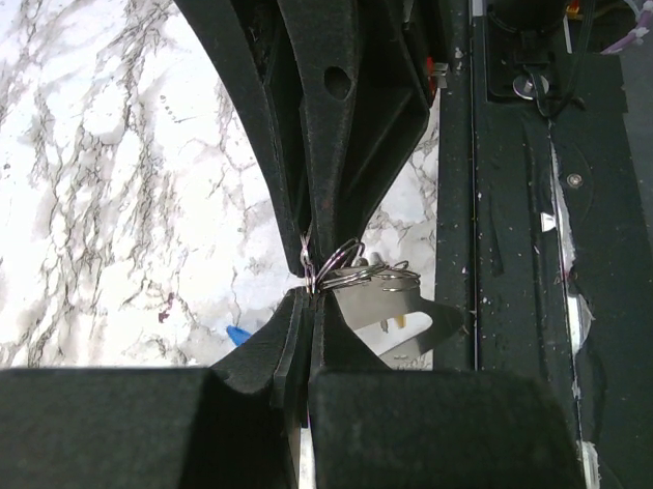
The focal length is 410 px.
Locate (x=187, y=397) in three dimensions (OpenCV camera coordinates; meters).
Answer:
(-0.012, 0.014, 0.036)

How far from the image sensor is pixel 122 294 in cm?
33.3

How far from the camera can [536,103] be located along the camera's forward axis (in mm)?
355

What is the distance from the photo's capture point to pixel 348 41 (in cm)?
10.2

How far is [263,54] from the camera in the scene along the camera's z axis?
12.2 centimetres

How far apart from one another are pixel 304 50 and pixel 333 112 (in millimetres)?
19

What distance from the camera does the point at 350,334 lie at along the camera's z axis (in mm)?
100

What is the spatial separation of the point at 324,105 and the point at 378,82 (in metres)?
0.036

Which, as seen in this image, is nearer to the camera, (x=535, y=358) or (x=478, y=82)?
(x=535, y=358)

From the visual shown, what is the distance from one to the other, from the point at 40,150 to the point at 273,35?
1.284 feet

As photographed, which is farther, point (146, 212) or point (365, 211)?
point (146, 212)

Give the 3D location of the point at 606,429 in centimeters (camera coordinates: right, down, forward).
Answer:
(17.9, 11.8, 25.3)

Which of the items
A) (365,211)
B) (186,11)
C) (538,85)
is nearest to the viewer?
(186,11)

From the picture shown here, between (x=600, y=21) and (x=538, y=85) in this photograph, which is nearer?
(x=538, y=85)

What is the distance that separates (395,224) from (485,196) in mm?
78

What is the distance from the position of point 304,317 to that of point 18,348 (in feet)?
1.060

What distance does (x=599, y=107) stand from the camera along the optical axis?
1.133 ft

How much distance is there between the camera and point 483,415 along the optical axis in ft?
0.102

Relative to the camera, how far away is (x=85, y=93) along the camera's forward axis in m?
0.430

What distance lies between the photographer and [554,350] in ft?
0.909

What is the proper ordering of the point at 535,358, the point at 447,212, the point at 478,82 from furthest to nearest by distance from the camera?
the point at 478,82, the point at 447,212, the point at 535,358

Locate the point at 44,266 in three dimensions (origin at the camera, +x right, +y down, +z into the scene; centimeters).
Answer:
(-24.6, 1.9, 35.2)

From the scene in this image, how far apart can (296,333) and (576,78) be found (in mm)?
382
